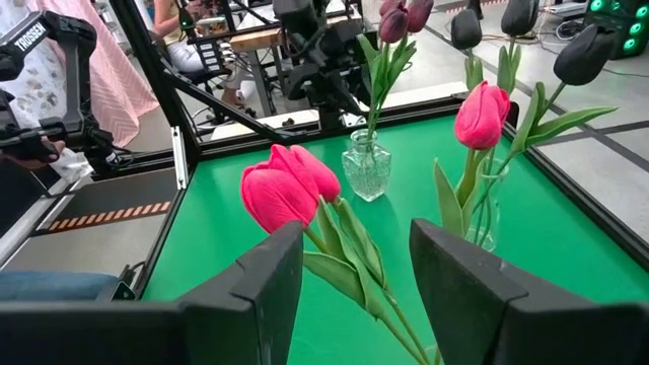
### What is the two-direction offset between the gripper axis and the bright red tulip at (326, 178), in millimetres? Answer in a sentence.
You'd move 9 mm left and 21 mm down.

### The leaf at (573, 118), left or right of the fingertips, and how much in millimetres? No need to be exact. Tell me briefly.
Around 227 mm right.

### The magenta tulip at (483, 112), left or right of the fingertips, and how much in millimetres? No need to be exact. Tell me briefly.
Around 98 mm right.

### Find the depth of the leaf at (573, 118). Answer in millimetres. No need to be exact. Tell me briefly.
Looks like 309 mm.

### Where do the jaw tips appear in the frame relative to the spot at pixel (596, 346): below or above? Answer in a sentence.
In the frame, the jaw tips are above the spot at pixel (596, 346).

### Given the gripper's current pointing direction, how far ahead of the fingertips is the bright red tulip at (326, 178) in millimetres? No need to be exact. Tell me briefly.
The bright red tulip at (326, 178): 109 mm.

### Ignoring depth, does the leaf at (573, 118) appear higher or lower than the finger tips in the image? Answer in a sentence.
In the image, the leaf at (573, 118) appears higher than the finger tips.

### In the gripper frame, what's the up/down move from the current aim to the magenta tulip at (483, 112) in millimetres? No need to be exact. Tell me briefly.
Estimate: 21 mm up.

